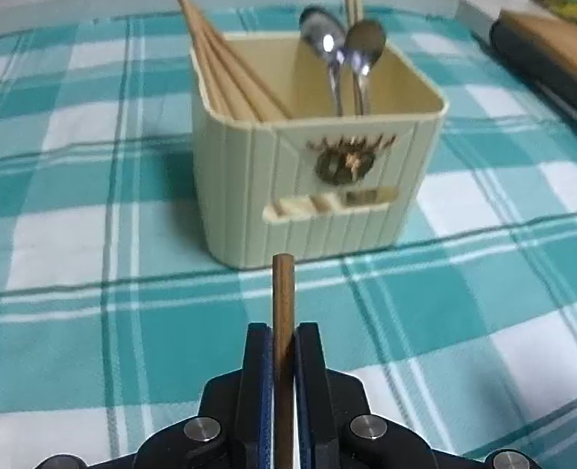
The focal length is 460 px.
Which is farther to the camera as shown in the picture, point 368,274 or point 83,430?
point 368,274

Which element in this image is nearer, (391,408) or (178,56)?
(391,408)

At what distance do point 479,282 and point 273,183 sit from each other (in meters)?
0.188

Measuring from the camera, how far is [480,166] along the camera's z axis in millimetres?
447

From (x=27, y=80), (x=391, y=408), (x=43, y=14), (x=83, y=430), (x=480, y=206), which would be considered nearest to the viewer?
(x=83, y=430)

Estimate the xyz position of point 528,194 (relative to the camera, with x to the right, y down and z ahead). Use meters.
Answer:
(0.247, -0.039, 0.426)

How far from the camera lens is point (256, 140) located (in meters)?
0.246

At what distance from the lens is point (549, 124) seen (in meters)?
0.543

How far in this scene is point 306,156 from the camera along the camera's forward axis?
0.265 m

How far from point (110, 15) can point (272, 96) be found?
0.446 meters

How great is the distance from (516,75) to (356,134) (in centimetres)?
53.1

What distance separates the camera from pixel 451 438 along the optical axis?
25.2cm

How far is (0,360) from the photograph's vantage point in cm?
25.1

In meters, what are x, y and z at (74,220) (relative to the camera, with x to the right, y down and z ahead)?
(-0.172, -0.011, 0.341)

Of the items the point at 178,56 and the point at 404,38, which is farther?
the point at 404,38

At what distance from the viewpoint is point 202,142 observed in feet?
0.940

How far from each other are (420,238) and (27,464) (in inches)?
12.96

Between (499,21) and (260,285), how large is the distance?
62.5cm

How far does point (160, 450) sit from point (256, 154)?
200 mm

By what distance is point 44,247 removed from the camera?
1.044 ft

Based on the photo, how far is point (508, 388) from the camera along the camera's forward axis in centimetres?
27.9

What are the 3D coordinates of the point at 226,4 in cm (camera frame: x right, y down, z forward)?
(-9.5, -35.8, 65.0)

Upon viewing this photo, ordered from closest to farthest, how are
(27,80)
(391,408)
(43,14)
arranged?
1. (391,408)
2. (27,80)
3. (43,14)
